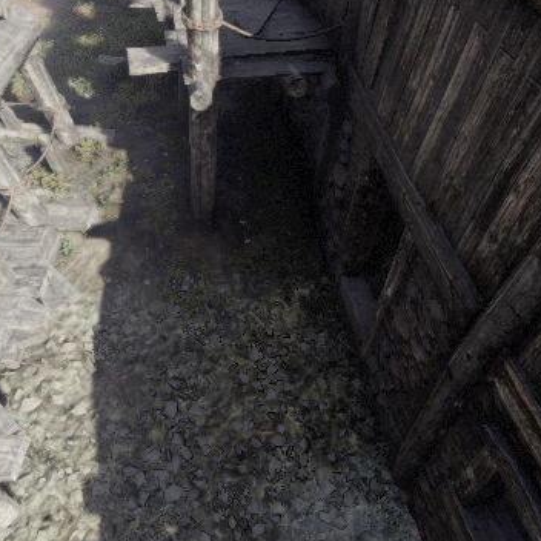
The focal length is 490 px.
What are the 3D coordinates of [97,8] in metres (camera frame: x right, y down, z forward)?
(-5.17, -7.92, 15.56)

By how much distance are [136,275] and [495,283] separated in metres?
6.36

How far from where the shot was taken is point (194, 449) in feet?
24.0

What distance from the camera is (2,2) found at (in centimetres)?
823

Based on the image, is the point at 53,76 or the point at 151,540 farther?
the point at 53,76

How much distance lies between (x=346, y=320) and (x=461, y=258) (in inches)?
137

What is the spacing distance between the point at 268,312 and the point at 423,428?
395cm

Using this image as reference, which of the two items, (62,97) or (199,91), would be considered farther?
(62,97)

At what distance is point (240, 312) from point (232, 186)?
7.86 ft

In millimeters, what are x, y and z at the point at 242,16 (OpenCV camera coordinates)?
(-429, -4111, 8151)

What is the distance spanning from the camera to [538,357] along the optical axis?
12.2 feet

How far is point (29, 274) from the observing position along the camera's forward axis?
7.68 metres

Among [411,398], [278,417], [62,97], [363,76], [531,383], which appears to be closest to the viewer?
[531,383]

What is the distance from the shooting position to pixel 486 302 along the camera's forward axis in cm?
433

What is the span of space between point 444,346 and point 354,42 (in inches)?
175

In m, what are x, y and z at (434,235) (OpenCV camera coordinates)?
(1.73, -0.36, 5.05)

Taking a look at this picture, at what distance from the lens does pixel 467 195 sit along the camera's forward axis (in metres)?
4.53

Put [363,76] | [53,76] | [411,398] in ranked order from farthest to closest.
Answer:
[53,76], [363,76], [411,398]

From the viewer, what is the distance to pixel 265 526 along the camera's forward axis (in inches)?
266

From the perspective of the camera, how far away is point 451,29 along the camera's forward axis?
4683mm

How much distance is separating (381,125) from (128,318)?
5208mm

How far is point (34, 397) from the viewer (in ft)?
25.0

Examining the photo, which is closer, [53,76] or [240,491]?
[240,491]
